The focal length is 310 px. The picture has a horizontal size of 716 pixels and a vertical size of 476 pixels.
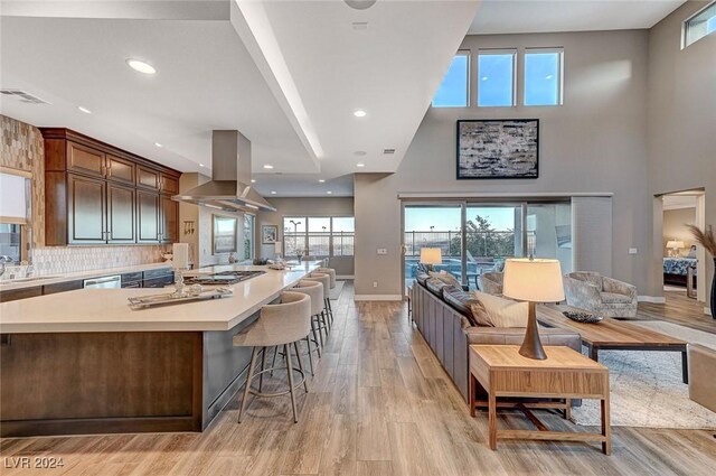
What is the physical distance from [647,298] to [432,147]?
5551mm

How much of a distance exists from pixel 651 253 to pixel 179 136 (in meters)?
8.95

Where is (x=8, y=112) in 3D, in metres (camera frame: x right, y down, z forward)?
(-3.81, -1.37, 3.39)

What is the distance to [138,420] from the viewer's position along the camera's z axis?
2033 millimetres

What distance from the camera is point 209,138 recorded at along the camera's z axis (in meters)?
3.75

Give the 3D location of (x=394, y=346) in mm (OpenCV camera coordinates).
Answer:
(443, 1323, 3787)

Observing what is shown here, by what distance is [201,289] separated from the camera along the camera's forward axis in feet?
8.32

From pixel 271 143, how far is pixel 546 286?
3397 millimetres

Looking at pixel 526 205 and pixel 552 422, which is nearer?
pixel 552 422

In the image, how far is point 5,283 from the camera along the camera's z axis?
307cm

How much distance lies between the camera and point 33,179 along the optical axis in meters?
3.79

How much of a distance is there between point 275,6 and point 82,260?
4.50m

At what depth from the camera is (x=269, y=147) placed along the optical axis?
411 cm

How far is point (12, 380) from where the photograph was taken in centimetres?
199

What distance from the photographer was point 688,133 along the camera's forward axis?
5.79 m

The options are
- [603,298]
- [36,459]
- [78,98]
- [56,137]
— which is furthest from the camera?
[603,298]

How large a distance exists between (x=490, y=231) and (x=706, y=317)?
12.0 ft

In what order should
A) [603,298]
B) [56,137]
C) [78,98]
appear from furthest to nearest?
[603,298]
[56,137]
[78,98]

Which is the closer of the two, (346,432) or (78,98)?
(346,432)

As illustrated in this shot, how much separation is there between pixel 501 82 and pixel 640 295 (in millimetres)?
5465

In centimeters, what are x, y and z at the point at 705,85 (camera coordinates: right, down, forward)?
(617, -270, 552)

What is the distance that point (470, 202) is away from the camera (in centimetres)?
686

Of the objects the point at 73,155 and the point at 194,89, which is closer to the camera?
the point at 194,89
